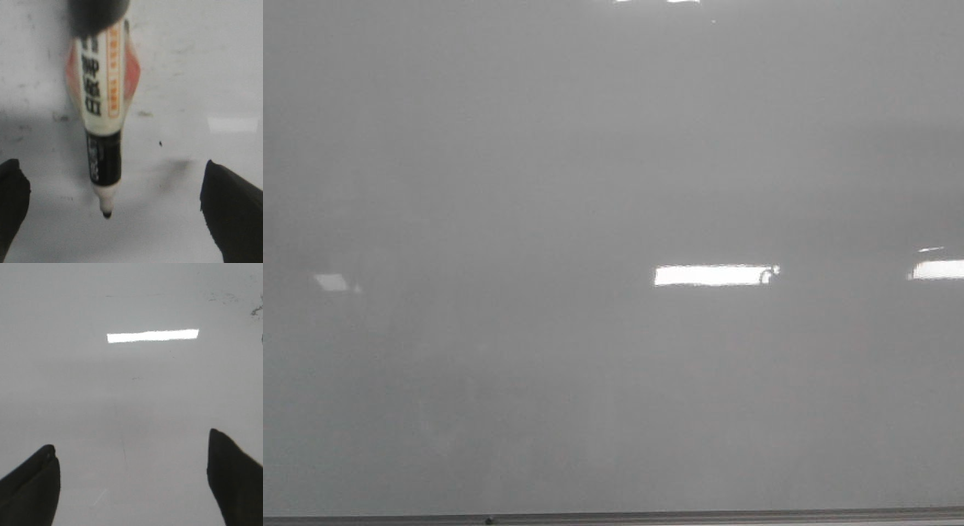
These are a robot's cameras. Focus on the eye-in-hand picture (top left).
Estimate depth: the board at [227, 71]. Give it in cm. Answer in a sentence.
Looking through the camera, the board at [227, 71] is about 12.0 cm away.

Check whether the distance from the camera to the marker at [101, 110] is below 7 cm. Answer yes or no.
No

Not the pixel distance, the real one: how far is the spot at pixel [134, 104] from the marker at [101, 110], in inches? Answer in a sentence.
Taking depth into account, the spot at pixel [134, 104] and the marker at [101, 110] are 1.3 in apart.

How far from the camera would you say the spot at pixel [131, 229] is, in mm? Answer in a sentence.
The depth of the spot at pixel [131, 229] is 195 mm.

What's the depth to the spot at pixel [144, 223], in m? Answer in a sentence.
Measured from the camera, the spot at pixel [144, 223] is 0.190 m away.

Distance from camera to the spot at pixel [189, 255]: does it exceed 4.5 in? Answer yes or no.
Yes

